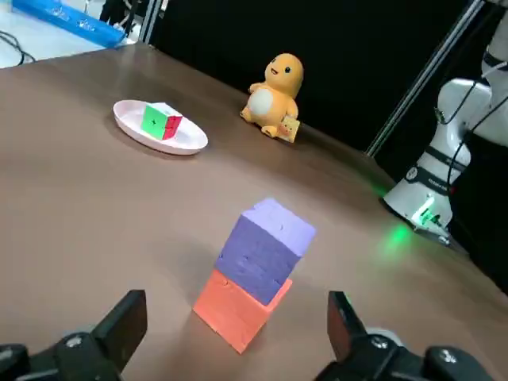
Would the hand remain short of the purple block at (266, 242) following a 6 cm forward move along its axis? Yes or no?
Yes
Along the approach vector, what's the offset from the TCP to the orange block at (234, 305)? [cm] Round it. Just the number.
11
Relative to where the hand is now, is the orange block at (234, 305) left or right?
left
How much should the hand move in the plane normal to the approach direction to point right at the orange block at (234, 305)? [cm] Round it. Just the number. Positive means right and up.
-1, -6
